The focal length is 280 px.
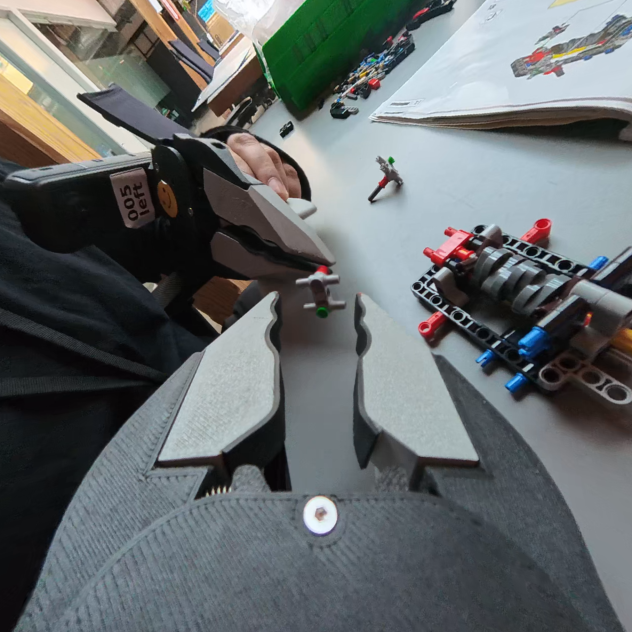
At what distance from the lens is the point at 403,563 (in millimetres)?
43

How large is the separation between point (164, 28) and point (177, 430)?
225.84 inches

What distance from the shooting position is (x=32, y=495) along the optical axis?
0.565ft

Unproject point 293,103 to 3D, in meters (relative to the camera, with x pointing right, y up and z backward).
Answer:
(-0.039, 0.373, -0.503)

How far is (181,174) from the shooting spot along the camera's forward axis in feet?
0.62

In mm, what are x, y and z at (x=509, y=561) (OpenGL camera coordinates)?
(31, -39, -43)

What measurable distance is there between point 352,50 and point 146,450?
620 mm

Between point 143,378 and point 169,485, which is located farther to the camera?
point 143,378

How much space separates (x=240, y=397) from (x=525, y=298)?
11.8 cm

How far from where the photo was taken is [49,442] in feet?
0.62

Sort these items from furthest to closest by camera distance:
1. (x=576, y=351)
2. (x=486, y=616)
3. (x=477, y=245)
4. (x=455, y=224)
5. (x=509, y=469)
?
(x=455, y=224) > (x=477, y=245) > (x=576, y=351) > (x=509, y=469) > (x=486, y=616)

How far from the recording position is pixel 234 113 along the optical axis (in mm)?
740

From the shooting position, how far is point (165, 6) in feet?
14.60

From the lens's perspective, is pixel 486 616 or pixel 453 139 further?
pixel 453 139

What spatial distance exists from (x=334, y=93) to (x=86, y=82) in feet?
17.70

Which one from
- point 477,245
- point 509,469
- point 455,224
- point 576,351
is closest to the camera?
point 509,469

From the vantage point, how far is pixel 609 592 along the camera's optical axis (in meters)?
0.08

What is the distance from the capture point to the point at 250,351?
3.71 inches

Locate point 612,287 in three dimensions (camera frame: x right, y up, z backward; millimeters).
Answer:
(100, 9, -94)

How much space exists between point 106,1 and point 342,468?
26.492 feet

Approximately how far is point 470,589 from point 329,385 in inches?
5.65

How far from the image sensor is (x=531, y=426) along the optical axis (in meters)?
0.12

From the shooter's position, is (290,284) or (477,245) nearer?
(477,245)
